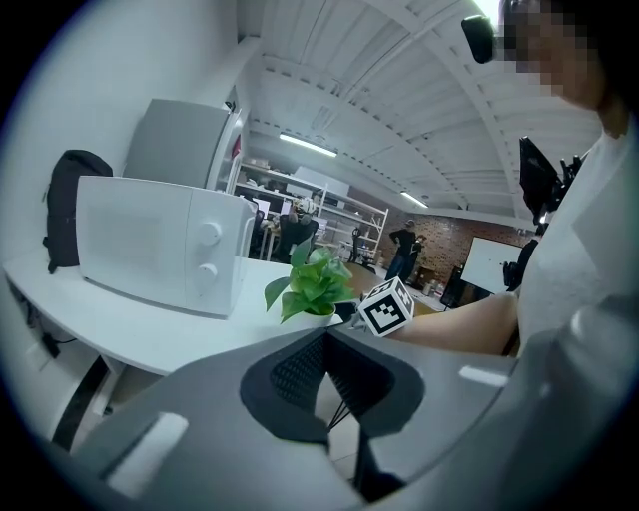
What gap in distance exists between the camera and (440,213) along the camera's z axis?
3862 mm

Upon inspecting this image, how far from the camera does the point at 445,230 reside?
373.8cm

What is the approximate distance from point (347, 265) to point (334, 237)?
385.6cm

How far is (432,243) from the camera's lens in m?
4.069

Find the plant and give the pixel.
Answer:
[312, 289]

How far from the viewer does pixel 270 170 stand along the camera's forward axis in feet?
9.129

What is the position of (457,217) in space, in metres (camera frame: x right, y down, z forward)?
(3.786, -1.073, 3.396)

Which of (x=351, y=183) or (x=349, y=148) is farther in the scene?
(x=351, y=183)

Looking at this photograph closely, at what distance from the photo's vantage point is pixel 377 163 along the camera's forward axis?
330.5cm

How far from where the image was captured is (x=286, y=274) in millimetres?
635

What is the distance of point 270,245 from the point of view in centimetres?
228.8

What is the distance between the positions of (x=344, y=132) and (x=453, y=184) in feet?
9.126

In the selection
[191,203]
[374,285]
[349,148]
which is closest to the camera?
[191,203]

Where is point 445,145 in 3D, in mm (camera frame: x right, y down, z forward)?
(2002, -1808, 1750)

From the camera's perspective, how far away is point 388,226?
5.618 metres

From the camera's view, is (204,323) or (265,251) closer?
(204,323)

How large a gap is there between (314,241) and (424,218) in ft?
13.974

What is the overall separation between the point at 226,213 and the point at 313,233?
70.23 inches
